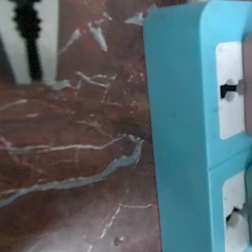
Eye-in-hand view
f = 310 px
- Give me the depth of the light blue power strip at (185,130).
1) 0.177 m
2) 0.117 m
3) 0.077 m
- 2
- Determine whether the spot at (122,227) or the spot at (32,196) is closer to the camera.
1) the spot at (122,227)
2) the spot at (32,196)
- 2
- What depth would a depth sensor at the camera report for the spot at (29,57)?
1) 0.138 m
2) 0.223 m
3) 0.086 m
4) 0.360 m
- 3
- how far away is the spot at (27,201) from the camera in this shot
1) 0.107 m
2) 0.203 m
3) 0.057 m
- 1
